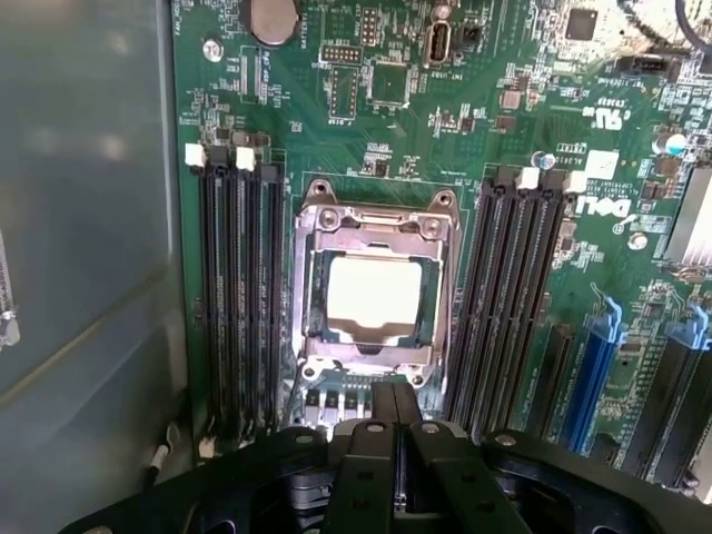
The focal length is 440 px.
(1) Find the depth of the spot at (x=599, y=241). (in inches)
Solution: Depth: 7.9 inches.
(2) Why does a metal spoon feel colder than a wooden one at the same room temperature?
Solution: Metal conducts heat away from your hand faster than wood does.
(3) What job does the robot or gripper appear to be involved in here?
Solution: Assembling or servicing computer hardware
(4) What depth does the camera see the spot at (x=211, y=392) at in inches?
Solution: The camera is 9.0 inches from the spot at (x=211, y=392).
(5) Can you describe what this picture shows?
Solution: A black gripper is positioned over a green circuit board with a shiny square processor in a metal frame, long slots on both sides, and a grey metal surface at the left.
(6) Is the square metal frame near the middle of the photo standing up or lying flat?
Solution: Lying flat
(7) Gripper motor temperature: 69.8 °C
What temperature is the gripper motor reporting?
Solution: The gripper motor is reporting 69.8 °C.
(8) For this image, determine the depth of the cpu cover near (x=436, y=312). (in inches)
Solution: It's about 8.2 inches away.
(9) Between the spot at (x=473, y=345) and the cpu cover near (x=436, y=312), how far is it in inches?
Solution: Estimated: 1.1 inches.
